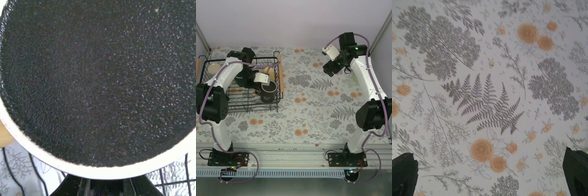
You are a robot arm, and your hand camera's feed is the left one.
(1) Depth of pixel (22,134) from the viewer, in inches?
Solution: approx. 2.5 inches
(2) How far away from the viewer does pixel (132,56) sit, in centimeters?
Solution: approx. 6.5 centimeters
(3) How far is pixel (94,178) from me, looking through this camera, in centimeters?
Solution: approx. 5.8 centimeters
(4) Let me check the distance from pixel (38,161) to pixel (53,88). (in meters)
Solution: approx. 0.181 meters
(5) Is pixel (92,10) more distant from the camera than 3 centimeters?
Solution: yep
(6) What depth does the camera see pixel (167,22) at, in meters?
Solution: approx. 0.064 meters
